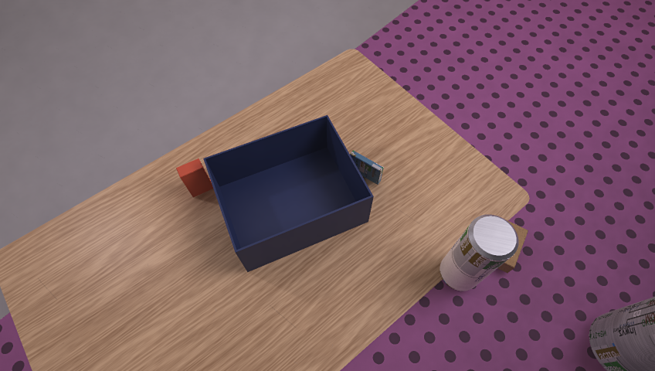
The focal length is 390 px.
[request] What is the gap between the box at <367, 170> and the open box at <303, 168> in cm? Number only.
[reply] 1.3
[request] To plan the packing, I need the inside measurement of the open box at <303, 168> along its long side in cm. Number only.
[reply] 18.0
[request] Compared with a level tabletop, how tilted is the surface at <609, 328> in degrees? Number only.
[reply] 90
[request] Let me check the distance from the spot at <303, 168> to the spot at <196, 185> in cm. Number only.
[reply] 16.3
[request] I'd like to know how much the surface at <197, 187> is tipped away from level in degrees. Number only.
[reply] 90
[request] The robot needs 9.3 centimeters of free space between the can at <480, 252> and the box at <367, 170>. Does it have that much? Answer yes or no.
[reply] yes
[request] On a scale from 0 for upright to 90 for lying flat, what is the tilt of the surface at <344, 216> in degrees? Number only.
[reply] 0
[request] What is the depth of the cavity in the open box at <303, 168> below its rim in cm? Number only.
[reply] 7.7
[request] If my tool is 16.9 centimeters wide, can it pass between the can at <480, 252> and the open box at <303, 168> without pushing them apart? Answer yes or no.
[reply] no
